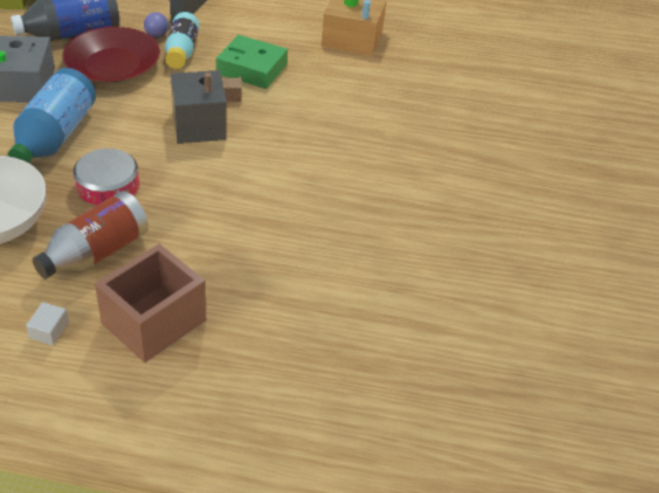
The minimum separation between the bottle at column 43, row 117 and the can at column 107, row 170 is 44mm.
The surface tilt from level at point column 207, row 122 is 90 degrees.
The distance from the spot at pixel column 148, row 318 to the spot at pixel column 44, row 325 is 132mm.
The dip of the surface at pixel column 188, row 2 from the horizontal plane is 89 degrees.
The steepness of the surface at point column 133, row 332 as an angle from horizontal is 90 degrees.
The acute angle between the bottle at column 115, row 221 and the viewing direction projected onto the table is 38 degrees.
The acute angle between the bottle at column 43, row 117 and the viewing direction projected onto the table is 11 degrees.
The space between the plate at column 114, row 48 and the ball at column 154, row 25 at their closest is 9mm.
